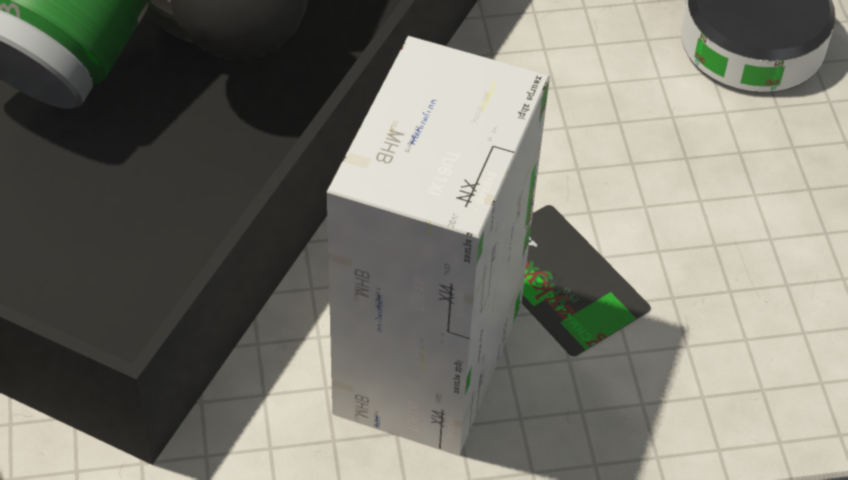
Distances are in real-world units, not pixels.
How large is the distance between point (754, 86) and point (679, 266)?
13.5 centimetres

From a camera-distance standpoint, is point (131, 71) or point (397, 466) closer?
point (397, 466)

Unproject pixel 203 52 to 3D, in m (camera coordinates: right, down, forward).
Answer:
(-0.127, -0.108, 0.990)

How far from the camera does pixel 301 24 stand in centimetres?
100.6

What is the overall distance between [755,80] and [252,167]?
28.9 centimetres

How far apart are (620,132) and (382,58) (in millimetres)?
149

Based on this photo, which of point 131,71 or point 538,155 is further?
point 131,71

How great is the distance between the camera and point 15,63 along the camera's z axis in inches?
35.31

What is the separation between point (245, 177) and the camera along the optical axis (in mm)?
933

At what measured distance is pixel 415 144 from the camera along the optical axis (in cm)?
72.6

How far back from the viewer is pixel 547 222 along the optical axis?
92.3 cm

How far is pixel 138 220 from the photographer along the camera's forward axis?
91.2 centimetres

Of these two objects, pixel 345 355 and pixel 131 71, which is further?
pixel 131 71

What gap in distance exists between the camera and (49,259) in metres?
0.895

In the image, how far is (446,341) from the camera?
2.498 ft

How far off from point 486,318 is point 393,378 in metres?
0.054

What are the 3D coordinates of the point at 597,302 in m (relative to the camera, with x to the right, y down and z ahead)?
(0.090, 0.032, 0.891)
